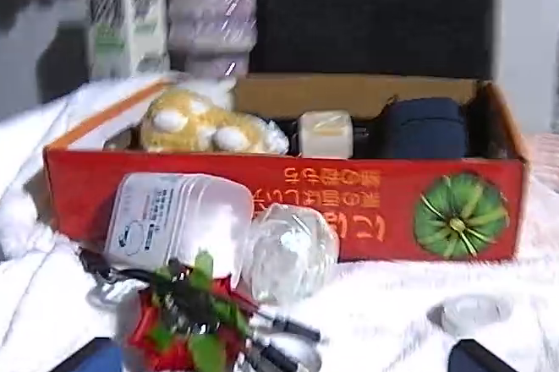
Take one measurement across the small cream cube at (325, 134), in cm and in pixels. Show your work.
True size ≈ 4.7 cm
Edges: (296, 134), (353, 134)
Size in the image = 353 − 296 = 57 px
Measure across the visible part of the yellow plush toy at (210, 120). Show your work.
True size ≈ 9.3 cm
Edges: (141, 119), (262, 121)
Size in the image = √((262 − 141)² + (121 − 119)²) = 121 px
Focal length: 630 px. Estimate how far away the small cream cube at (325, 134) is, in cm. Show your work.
Distance = focal length × true size ÷ size in the image = 630 × 4.7 ÷ 57 = 51.9 cm
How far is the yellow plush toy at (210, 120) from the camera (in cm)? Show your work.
Distance = focal length × true size ÷ size in the image = 630 × 9.3 ÷ 121 = 48.4 cm
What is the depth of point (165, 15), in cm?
73.0
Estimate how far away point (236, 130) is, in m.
0.461
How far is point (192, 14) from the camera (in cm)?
69.9
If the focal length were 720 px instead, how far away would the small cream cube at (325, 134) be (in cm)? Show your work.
Distance = focal length × true size ÷ size in the image = 720 × 4.7 ÷ 57 = 59.4 cm
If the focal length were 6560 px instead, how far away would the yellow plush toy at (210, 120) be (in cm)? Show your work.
Distance = focal length × true size ÷ size in the image = 6560 × 9.3 ÷ 121 = 504.2 cm
